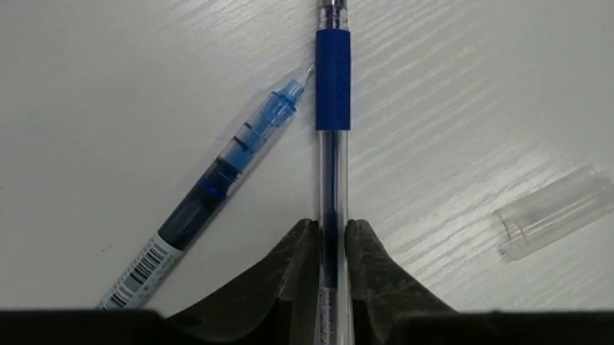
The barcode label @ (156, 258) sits 5.1 centimetres from the gripper's fingertips.
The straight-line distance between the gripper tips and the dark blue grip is 5.1 centimetres.
